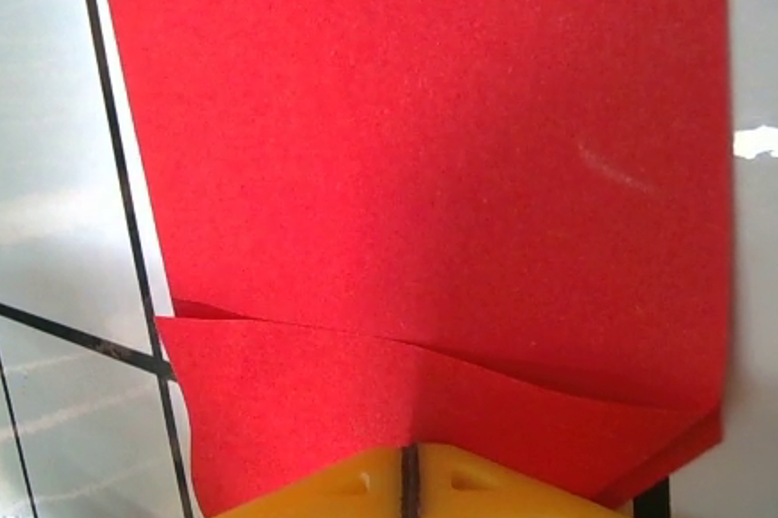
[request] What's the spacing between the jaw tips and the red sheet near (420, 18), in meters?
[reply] It measures 0.059 meters.
